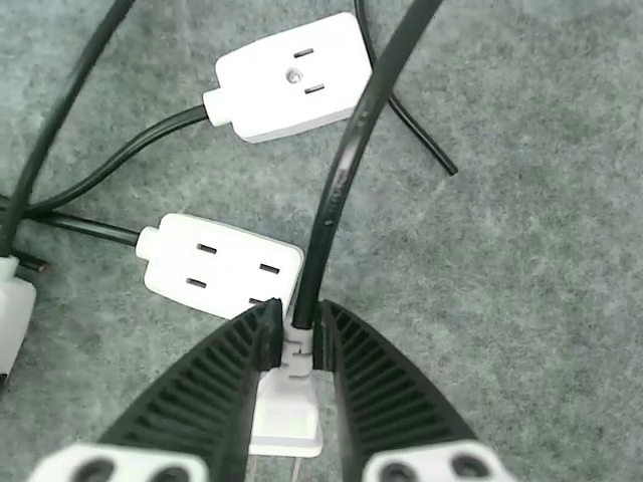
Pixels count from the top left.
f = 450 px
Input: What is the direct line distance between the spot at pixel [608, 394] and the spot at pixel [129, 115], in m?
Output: 0.21 m.
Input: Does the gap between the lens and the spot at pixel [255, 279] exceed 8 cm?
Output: Yes.
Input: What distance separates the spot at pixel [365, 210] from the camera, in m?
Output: 0.17 m.
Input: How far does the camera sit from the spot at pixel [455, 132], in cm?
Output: 17 cm.
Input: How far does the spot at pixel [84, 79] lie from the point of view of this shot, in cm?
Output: 16 cm.
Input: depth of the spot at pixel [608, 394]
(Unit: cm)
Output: 18 cm.
